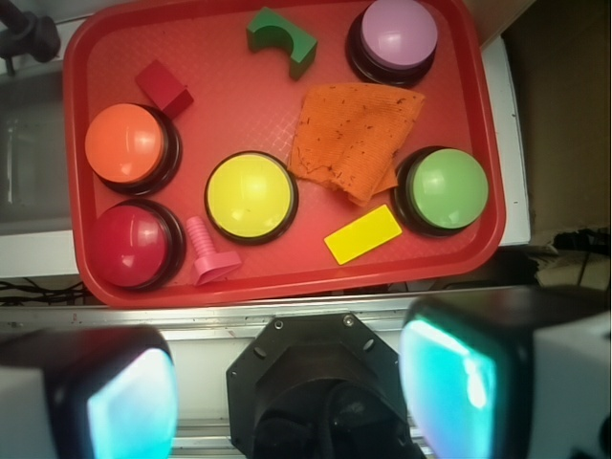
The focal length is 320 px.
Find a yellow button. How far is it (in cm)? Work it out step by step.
Location: (250, 197)
Edge pixels: (251, 151), (251, 244)
Size in pixels = 244 - 151 = 93 px
True size ≈ 8.2 cm
Depth = focal length × true size / size in pixels = 320 × 8.2 / 93 = 28.2 cm
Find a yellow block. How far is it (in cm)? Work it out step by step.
Location: (363, 233)
Edge pixels: (332, 253), (394, 217)
Size in pixels = √((394 - 332)² + (253 - 217)²) = 72 px
True size ≈ 6.5 cm
Depth = focal length × true size / size in pixels = 320 × 6.5 / 72 = 28.9 cm
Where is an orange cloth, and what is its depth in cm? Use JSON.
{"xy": [356, 139], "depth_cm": 27.2}
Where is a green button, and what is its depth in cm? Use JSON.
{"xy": [441, 189], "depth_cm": 27.2}
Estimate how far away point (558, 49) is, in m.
0.257
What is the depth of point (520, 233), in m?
0.313
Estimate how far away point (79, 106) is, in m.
0.296
